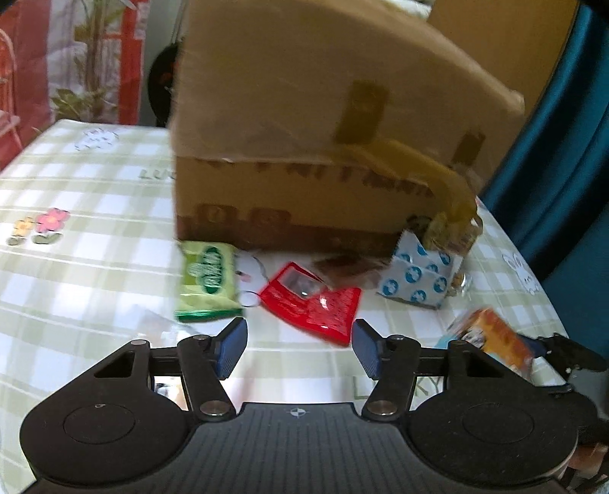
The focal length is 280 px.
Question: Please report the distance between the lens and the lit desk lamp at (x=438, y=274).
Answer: lit desk lamp not found

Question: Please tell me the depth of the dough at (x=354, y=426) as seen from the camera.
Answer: no dough visible

